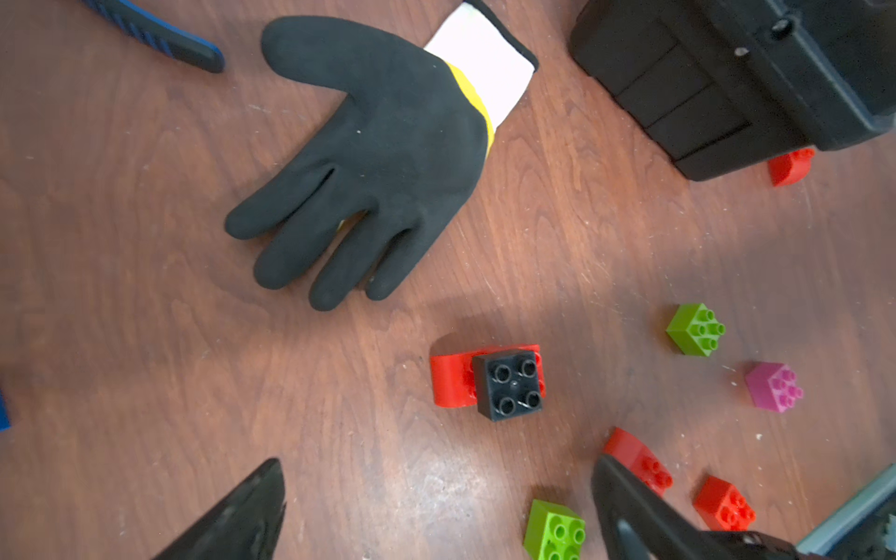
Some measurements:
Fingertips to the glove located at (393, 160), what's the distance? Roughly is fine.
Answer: About 7 inches.
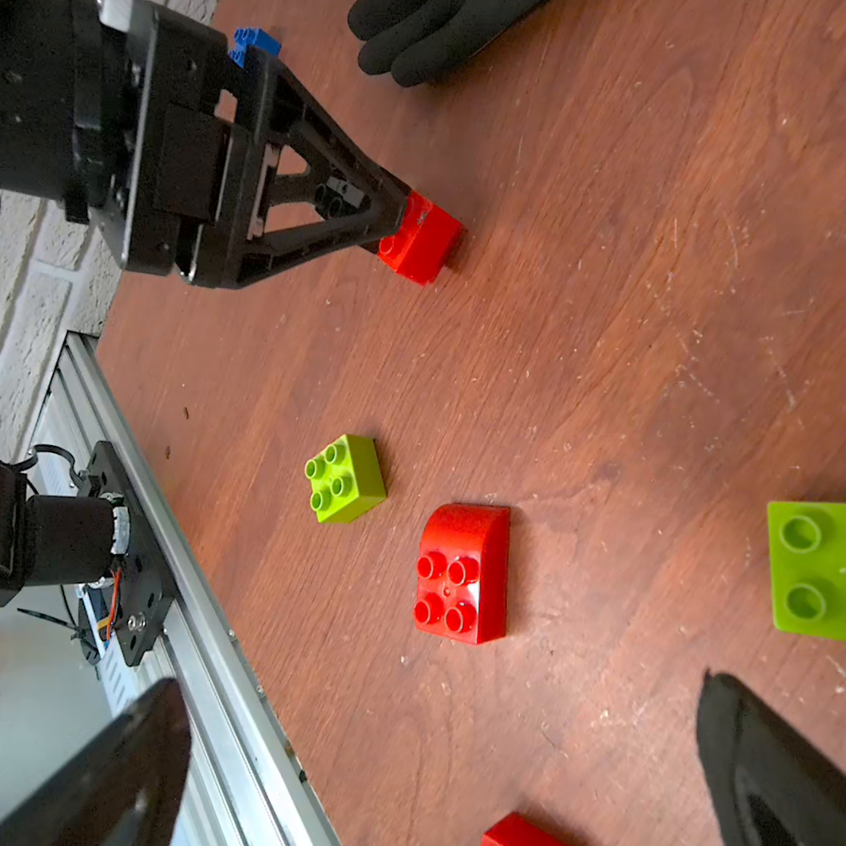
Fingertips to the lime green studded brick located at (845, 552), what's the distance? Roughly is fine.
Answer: About 4 inches.
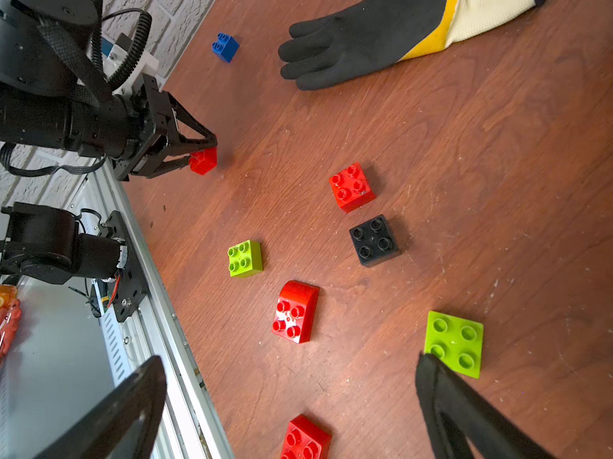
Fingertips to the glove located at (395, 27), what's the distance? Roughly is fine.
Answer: About 12 inches.
